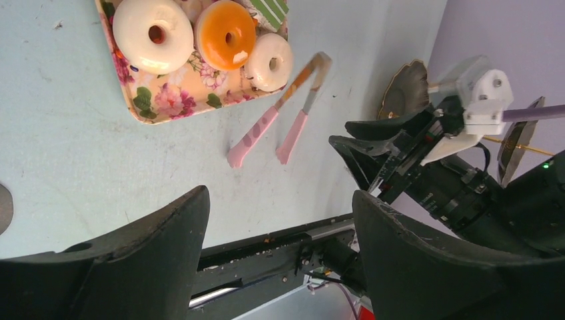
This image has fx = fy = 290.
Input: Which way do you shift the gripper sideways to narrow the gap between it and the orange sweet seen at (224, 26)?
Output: left
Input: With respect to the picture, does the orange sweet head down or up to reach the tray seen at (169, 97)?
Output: down
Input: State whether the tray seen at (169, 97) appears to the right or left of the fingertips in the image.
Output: left
